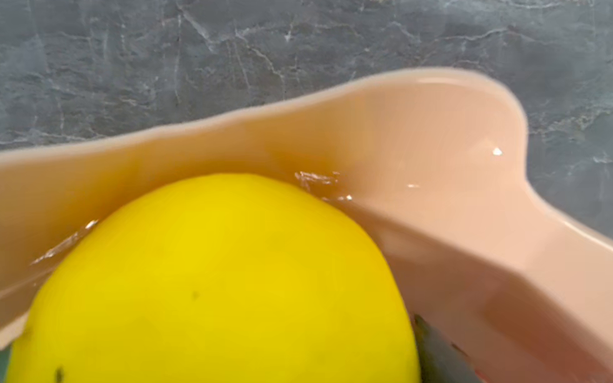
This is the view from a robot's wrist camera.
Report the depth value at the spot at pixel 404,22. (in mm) 147 millimetres
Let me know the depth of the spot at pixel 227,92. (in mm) 132 millimetres
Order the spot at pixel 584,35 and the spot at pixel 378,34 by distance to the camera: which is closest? the spot at pixel 378,34
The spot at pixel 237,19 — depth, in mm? 126 millimetres
